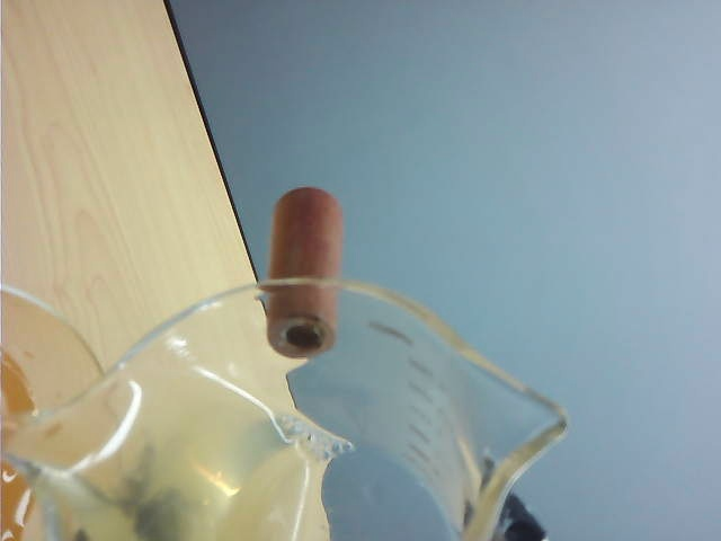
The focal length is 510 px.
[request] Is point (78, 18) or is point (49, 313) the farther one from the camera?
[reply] point (78, 18)
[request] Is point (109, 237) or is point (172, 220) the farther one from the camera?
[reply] point (172, 220)
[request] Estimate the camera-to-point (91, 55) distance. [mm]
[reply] 429
